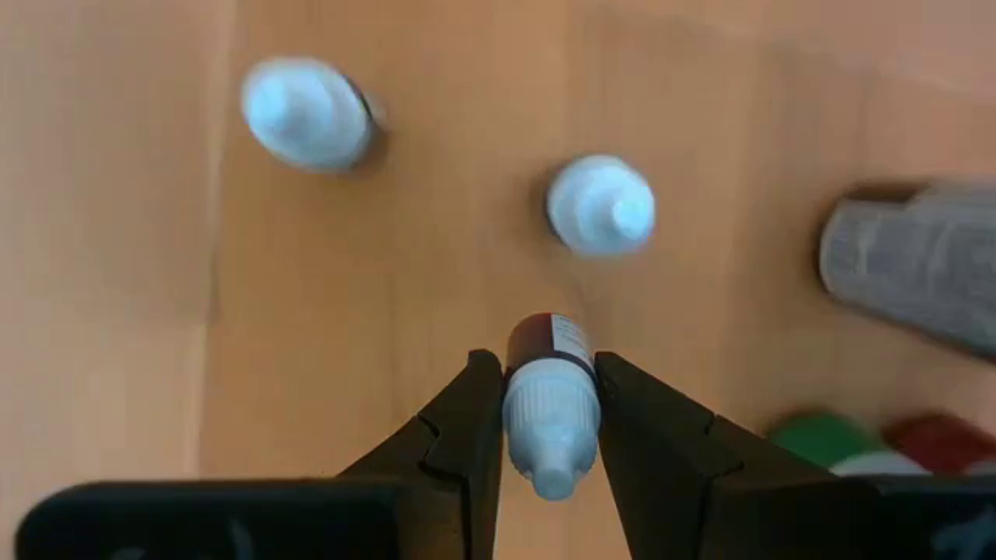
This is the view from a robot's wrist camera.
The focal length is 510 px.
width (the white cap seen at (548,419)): 15 mm
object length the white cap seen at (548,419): 25 mm
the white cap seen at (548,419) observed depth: 87 mm
